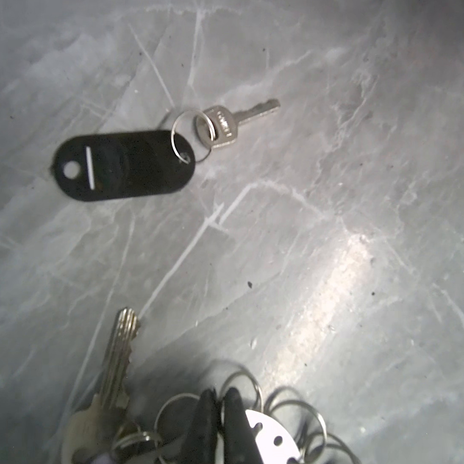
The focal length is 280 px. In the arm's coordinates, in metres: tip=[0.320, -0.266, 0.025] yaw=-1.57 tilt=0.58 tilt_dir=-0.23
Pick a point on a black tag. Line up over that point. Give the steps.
Black tag: pixel (126, 164)
Spot straight below the gripper: (219, 407)
Gap right in the image ≈ -0.032 m
Gap up in the image ≈ 0.078 m
Image right, in the arm's axes = (cos(yaw), sin(yaw)) = (cos(-1.57), sin(-1.57)) = (0.001, -1.000)
Image up, in the arm's axes = (-sin(yaw), cos(yaw)) = (1.000, 0.001)
Move = gap right × image right + gap up × image up = -0.032 × (0.001, -1.000) + 0.078 × (1.000, 0.001) = (0.078, 0.032) m
Goal = tip + move = (0.320, -0.266) + (0.078, 0.032) = (0.398, -0.234) m
Distance to move = √(0.078² + 0.032²) = 0.084 m
Lined up to begin with (within 0.02 m)? 0.084 ≥ 0.02, so no
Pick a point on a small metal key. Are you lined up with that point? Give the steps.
Small metal key: pixel (226, 120)
Spot straight below the gripper: (219, 407)
Gap right in the image ≈ 0.004 m
Gap up in the image ≈ 0.096 m
Image right, in the arm's axes = (cos(yaw), sin(yaw)) = (cos(-1.57), sin(-1.57)) = (0.001, -1.000)
Image up, in the arm's axes = (-sin(yaw), cos(yaw)) = (1.000, 0.001)
Move = gap right × image right + gap up × image up = 0.004 × (0.001, -1.000) + 0.096 × (1.000, 0.001) = (0.096, -0.004) m
Goal = tip + move = (0.320, -0.266) + (0.096, -0.004) = (0.416, -0.270) m
Distance to move = √(0.096² + (-0.004)²) = 0.096 m
Lined up (within 0.02 m)? 0.096 ≥ 0.02, so no
